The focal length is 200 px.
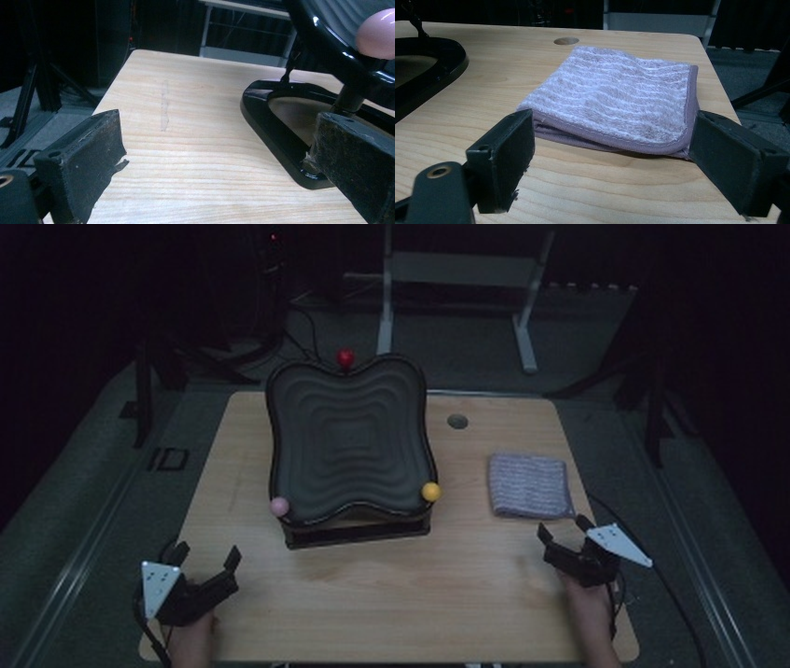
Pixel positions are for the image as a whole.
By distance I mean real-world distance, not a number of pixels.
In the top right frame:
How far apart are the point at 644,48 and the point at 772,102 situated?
140.2 centimetres

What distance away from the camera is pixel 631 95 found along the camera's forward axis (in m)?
0.195

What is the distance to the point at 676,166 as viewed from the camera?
0.519ft

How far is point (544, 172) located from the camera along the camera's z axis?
0.513 ft

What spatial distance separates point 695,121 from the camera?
0.298ft

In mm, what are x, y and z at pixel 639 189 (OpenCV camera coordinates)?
(34, 55, 143)

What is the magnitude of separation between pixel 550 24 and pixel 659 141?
1955 mm

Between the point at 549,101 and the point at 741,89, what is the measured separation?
1.636 m

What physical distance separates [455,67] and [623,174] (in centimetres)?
27.7

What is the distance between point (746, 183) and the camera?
0.064 meters

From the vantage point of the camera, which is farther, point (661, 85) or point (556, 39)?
point (556, 39)

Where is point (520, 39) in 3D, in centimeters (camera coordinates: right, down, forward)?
(-14.7, -14.7, 41.2)

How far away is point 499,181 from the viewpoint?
2.54 inches

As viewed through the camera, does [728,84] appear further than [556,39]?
Yes

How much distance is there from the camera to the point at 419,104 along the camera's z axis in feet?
0.757

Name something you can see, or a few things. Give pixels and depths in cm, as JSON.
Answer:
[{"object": "desk", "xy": [581, 196], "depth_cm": 14.1}, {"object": "folded towel", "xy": [614, 100], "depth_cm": 18.8}]

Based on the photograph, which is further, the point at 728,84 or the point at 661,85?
the point at 728,84

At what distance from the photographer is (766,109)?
48.02 inches
